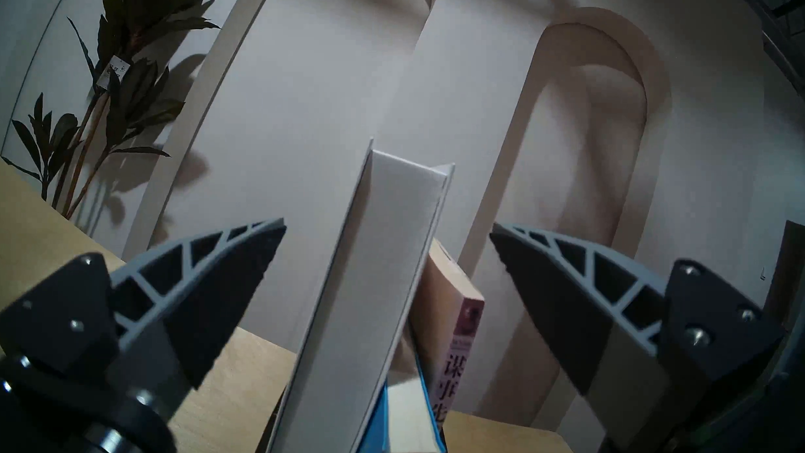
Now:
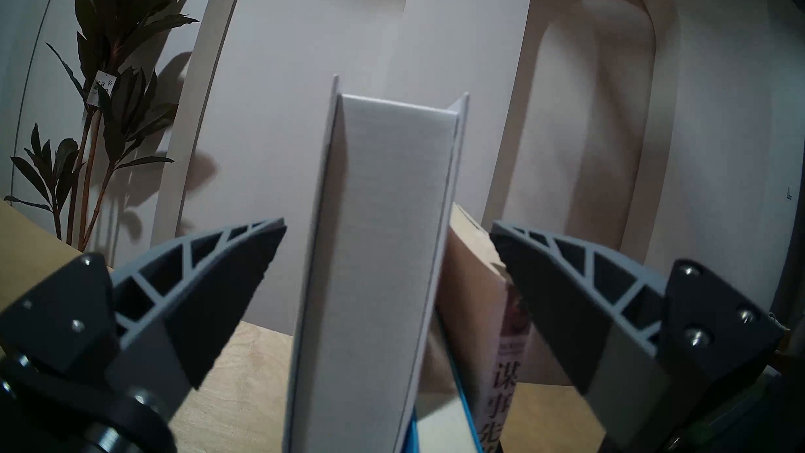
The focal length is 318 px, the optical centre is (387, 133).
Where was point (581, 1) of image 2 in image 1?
[580, 66]
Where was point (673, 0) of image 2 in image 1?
[669, 77]
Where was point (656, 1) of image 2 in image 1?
[652, 76]
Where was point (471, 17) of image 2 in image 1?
[474, 67]
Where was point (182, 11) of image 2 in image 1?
[204, 15]
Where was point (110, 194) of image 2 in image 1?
[100, 176]
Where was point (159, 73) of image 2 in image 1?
[171, 69]
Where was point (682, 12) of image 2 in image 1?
[676, 89]
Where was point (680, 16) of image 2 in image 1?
[673, 92]
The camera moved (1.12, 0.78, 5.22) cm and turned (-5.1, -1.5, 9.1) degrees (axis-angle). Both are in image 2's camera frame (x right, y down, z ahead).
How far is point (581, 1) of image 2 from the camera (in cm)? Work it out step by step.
Match in image 1: (580, 66)
Lens distortion: too large to triangulate
Estimated depth ≈ 145.3 cm
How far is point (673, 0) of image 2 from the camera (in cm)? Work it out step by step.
Match in image 1: (669, 77)
Lens distortion: too large to triangulate
Estimated depth ≈ 126.4 cm
